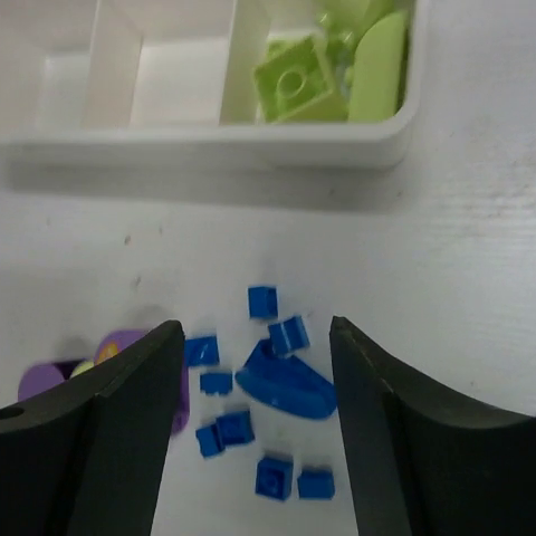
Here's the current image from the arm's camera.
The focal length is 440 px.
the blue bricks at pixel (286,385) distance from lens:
20 centimeters
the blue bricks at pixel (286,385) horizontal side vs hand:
right
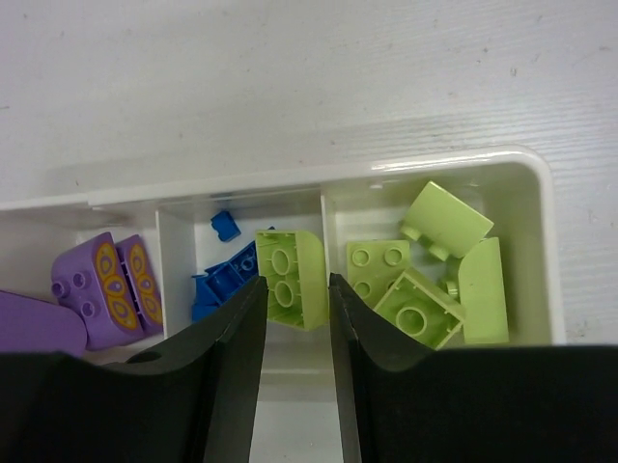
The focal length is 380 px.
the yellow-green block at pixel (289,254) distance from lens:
17 centimeters
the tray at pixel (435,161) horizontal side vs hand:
right
